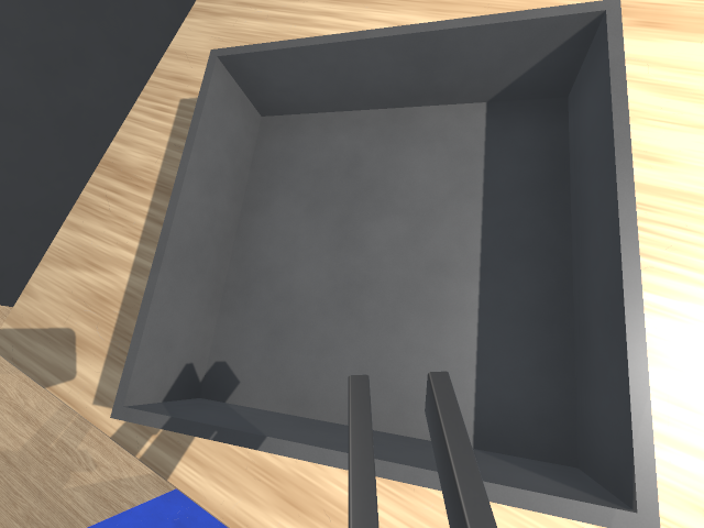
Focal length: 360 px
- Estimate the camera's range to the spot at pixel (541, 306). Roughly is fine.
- 0.24m
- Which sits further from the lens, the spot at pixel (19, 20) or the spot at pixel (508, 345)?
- The spot at pixel (19, 20)
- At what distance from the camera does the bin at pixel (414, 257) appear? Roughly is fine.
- 0.27m
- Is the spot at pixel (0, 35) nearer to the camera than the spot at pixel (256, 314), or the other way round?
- The spot at pixel (256, 314)
